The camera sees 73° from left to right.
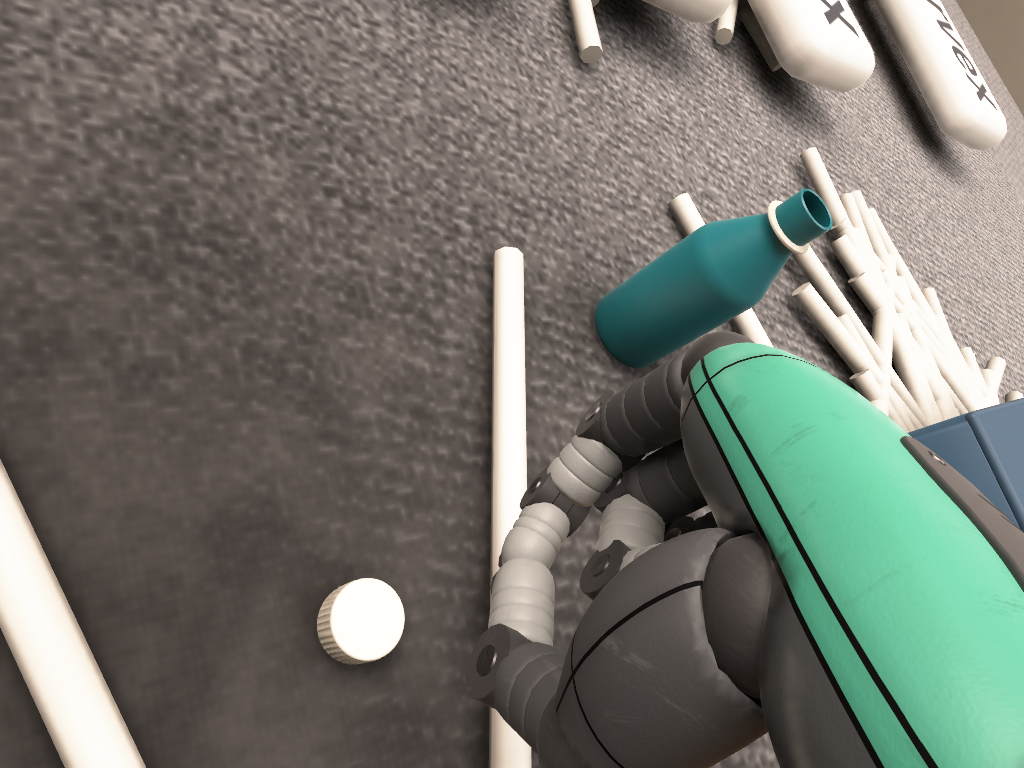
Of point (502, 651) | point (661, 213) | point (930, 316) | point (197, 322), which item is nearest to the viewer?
point (502, 651)

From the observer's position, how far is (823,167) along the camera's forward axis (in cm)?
62.4

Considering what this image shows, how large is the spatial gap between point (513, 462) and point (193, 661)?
0.464 feet

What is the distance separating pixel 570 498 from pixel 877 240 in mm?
579

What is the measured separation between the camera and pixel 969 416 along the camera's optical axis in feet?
1.436

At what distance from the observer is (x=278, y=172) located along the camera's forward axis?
12.14 inches

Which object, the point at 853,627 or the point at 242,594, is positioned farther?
the point at 242,594

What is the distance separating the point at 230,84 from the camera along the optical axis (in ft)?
1.024

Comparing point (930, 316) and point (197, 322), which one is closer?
point (197, 322)

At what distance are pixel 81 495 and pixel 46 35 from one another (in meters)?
0.186

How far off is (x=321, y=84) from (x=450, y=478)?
207 mm

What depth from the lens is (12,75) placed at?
0.843 ft

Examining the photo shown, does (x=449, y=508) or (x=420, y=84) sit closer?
(x=449, y=508)

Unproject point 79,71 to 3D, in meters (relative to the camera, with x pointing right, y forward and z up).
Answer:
(-0.171, 0.273, 0.124)

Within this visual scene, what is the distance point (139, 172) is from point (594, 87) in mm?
328

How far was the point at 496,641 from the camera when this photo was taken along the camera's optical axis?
0.503ft

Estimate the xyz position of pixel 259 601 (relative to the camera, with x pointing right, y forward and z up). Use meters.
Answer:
(-0.086, 0.235, -0.074)

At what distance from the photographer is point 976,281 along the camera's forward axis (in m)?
0.819

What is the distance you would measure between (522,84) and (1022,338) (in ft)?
2.424

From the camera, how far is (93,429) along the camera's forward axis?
227mm

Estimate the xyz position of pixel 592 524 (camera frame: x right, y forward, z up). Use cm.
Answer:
(3.9, 33.3, -6.8)

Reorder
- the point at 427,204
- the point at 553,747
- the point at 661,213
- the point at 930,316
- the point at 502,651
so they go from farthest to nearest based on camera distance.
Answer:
the point at 930,316
the point at 661,213
the point at 427,204
the point at 502,651
the point at 553,747

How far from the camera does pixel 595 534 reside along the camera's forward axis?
1.089 ft
